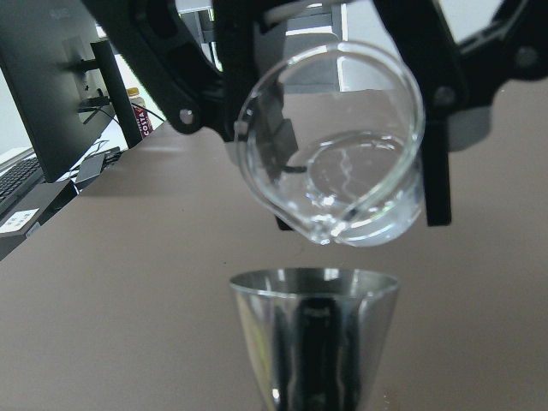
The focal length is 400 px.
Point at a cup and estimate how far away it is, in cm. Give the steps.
Pixel: (330, 124)
Edges: (236, 141), (419, 145)
Size in pixels = sqrt((419 - 236)^2 + (145 - 141)^2) = 183 px
Actual size: about 5.8 cm
Depth = focal length * actual size / size in pixels = 400 * 5.8 / 183 = 12.7 cm
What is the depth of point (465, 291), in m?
0.405
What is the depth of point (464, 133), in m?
0.121
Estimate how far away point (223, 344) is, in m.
0.388
